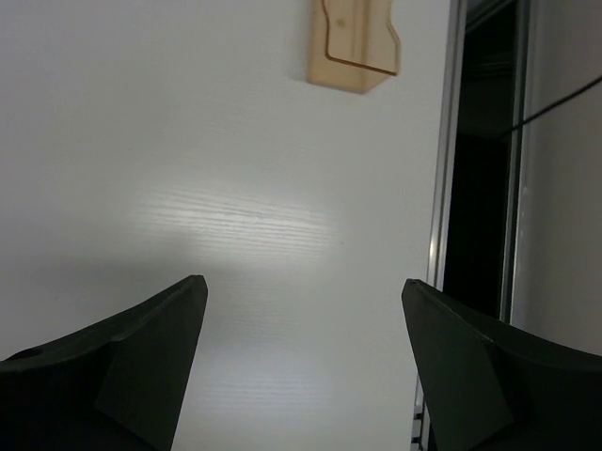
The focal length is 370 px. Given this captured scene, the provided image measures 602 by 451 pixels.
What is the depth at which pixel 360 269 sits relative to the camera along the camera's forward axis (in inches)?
16.61

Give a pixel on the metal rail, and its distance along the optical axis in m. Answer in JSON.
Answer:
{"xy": [444, 188], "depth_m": 0.467}

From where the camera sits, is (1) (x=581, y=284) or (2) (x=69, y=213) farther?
(1) (x=581, y=284)

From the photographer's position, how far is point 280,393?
389 mm

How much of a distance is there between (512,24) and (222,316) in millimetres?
651

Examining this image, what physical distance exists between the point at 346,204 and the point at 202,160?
0.529ft

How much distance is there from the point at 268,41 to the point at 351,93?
0.106m

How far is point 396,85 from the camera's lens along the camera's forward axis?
1.445ft

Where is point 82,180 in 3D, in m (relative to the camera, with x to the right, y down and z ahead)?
(-0.204, -0.044, 0.331)

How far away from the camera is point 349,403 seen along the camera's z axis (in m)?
0.415

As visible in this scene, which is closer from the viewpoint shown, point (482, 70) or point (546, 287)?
point (546, 287)

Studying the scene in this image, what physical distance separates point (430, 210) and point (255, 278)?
229 mm

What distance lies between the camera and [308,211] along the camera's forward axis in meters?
0.402

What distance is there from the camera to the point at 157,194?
0.352m

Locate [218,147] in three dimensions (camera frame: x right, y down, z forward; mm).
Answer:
(-90, -82, 372)

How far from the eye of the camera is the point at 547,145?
0.549 meters

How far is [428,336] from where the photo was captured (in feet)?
0.378

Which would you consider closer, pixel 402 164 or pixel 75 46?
pixel 75 46
